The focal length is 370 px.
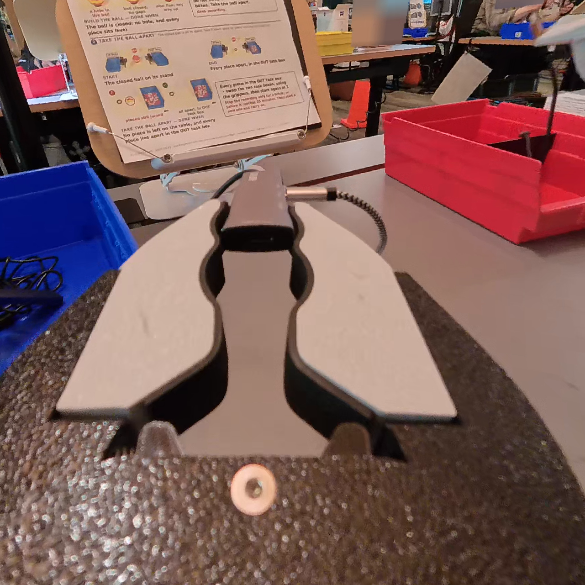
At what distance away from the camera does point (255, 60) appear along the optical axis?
45.5 cm

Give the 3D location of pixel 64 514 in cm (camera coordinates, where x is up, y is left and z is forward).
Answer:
(-2.7, 2.9, 4.9)

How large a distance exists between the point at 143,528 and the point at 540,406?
30.6 cm

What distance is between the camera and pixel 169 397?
67 millimetres

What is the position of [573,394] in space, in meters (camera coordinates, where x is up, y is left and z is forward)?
(-0.066, -0.194, 0.297)

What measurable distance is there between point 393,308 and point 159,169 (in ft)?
1.342

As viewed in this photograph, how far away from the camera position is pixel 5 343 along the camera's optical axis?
31.7cm

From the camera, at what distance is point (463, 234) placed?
47.3 cm

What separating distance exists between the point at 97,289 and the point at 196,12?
494 mm

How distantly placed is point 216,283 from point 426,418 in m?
0.060

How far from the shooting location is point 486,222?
479 millimetres

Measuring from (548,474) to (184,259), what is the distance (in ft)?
0.266

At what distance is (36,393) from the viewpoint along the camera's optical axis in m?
0.064

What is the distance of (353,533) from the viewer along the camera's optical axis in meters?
0.051

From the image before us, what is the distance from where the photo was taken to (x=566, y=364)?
318mm

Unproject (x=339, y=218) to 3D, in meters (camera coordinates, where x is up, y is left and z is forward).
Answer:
(0.109, -0.061, 0.508)

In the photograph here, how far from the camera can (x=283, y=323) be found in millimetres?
348
